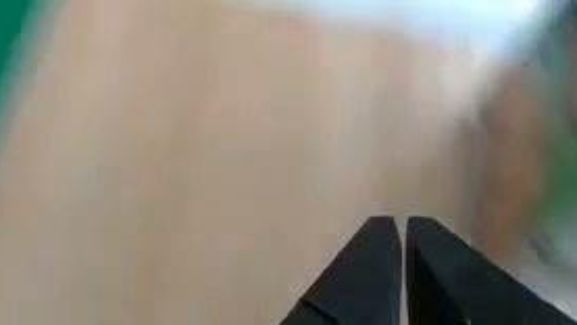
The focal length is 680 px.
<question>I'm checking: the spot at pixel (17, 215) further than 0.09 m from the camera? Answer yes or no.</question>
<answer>yes</answer>
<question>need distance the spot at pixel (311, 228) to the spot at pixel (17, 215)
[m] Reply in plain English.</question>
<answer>Measured point to point, the spot at pixel (311, 228) and the spot at pixel (17, 215) are 0.066 m apart.</answer>
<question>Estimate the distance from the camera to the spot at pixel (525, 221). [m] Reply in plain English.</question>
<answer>Measured from the camera, the spot at pixel (525, 221) is 0.162 m away.</answer>
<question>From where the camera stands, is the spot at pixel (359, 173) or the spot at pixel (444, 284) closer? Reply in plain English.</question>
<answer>Looking at the spot at pixel (359, 173) and the spot at pixel (444, 284), the camera sits closer to the spot at pixel (444, 284).</answer>
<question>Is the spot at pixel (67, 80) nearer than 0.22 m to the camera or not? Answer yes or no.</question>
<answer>yes</answer>
